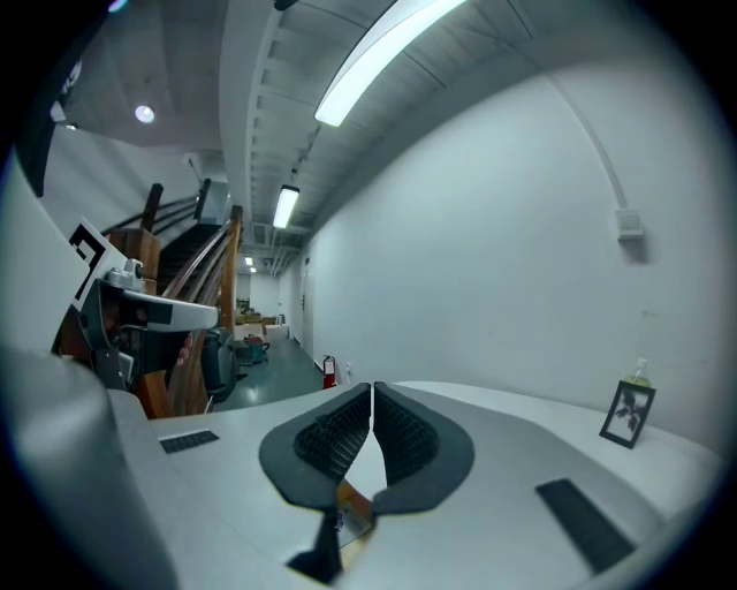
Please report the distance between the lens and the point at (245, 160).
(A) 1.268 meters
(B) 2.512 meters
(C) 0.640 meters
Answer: A
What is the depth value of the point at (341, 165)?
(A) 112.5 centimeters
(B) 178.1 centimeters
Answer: B
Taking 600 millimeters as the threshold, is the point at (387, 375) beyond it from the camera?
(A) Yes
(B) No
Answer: A
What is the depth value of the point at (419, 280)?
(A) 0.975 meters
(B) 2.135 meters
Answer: A
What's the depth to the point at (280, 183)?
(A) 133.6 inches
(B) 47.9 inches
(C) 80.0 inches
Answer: C
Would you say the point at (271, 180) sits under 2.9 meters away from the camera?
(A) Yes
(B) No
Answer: A
